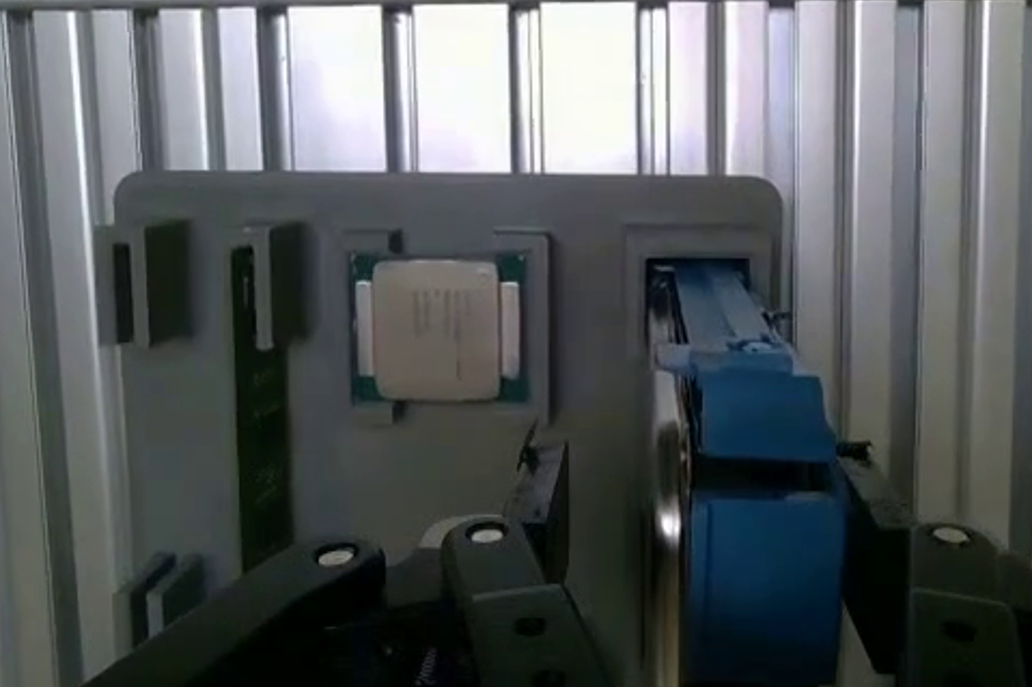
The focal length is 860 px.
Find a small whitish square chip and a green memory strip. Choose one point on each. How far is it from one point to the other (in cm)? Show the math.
Small whitish square chip: pixel (436, 306), depth ~ 24.7 cm
Green memory strip: pixel (263, 367), depth ~ 24.9 cm
Gap in the image plane ~ 5.4 cm
Depth gap = 24.9 - 24.7 = 0.2 cm
Straight-line distance = sqrt(gap in the image plane**2 + depth gap**2) = sqrt(5.4**2 + 0.2**2) = 5.4 cm
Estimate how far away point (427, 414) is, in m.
0.263
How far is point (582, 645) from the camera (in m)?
0.088
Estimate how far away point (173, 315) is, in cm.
25.3
